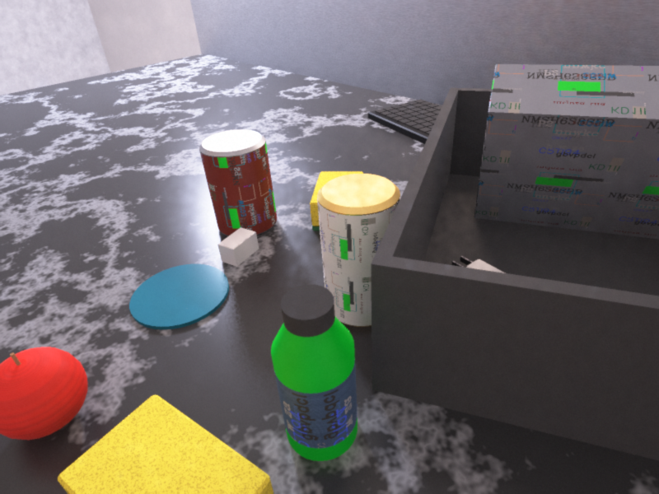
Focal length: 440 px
Tell me how far into the scene the surface at 219,224 sits, measured from the camera. Roughly is fine. approximately 53 centimeters
I'd like the distance from the camera to the coaster @ 179,296. Roughly is fine. approximately 44 centimeters
Give me the range from the camera to the can @ 239,181. Roughly is fine. approximately 48 centimeters
What distance is the block @ 238,246 from the camera at? Roughly is fine. approximately 47 centimeters
If you measured from the camera, would the surface at 629,132 or the surface at 223,428 be closer? the surface at 223,428
Less than 12 centimeters from the camera: is that where the surface at 278,363 is? no
Tell me the distance from the camera to the surface at 3,167. Roughly is fine. approximately 77 centimeters
How much distance separates the camera from the surface at 616,449? Roughly is fine. approximately 29 centimeters
